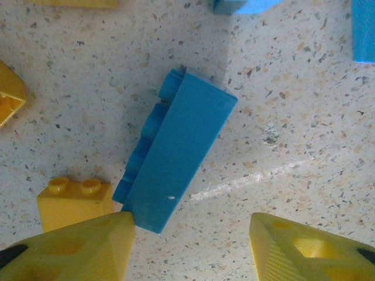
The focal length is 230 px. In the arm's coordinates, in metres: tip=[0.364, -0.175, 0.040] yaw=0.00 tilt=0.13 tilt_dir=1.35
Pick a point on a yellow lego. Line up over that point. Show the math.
Yellow lego: at (73, 202)
Where the gripper would land: (189, 185)
Error right in the image ≈ -0.055 m
Error up in the image ≈ 0.000 m
Image right, in the arm's axes = (cos(yaw), sin(yaw)) = (cos(0.00), sin(0.00)) = (1.000, 0.000)
Image up, in the arm's axes = (-sin(yaw), cos(yaw)) = (0.000, 1.000)
Move = error right × image right + error up × image up = -0.055 × (1.000, 0.000) + 0.000 × (0.000, 1.000) = (-0.055, 0.000) m
Goal = tip + move = (0.364, -0.175) + (-0.055, 0.000) = (0.309, -0.175) m
Distance to move = √((-0.055)² + 0.000²) = 0.055 m
Already lined up (within 0.02 m)? 0.055 ≥ 0.02, so no
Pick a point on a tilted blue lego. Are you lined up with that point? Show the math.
Tilted blue lego: at (176, 149)
Where the gripper would land: (189, 185)
Error right in the image ≈ -0.005 m
Error up in the image ≈ 0.031 m
Image right, in the arm's axes = (cos(yaw), sin(yaw)) = (cos(0.00), sin(0.00)) = (1.000, 0.000)
Image up, in the arm's axes = (-sin(yaw), cos(yaw)) = (0.000, 1.000)
Move = error right × image right + error up × image up = -0.005 × (1.000, 0.000) + 0.031 × (0.000, 1.000) = (-0.005, 0.031) m
Goal = tip + move = (0.364, -0.175) + (-0.005, 0.031) = (0.359, -0.144) m
Distance to move = √((-0.005)² + 0.031²) = 0.031 m
Lined up (within 0.02 m)? 0.031 ≥ 0.02, so no
